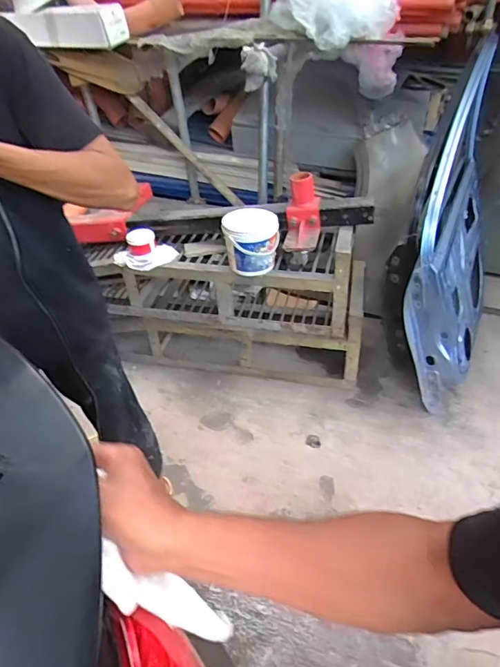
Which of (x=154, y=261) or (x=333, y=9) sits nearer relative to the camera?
(x=333, y=9)

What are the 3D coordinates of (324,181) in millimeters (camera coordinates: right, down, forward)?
(373, -761, 2288)

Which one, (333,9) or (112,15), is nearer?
(333,9)

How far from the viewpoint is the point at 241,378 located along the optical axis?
1.99 metres

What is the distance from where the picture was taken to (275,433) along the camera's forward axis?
5.774 ft

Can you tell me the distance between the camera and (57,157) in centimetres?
70.9

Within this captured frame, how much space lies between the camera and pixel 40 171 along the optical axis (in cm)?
70.1

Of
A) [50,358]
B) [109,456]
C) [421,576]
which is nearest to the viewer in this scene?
[421,576]

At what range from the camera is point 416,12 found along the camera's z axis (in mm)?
1784

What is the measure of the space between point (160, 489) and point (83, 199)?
1.815ft

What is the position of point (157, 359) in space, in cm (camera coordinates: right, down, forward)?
(-41.8, 11.7, 205.1)

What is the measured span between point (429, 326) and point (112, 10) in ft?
5.22

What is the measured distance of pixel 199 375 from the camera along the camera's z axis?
199.2 centimetres

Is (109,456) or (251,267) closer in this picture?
(109,456)

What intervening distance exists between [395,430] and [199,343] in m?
0.91

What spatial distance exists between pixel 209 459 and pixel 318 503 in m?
0.42

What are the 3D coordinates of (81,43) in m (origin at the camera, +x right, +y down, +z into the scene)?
(-0.676, -1.161, 1.826)

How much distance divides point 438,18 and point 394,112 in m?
0.43

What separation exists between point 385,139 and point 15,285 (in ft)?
6.54

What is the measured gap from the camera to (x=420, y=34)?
73.72 inches

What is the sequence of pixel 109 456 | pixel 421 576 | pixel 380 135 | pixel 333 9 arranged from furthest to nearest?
pixel 380 135 > pixel 333 9 > pixel 109 456 > pixel 421 576

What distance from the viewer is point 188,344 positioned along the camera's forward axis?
2.08m

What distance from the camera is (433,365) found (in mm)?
1653
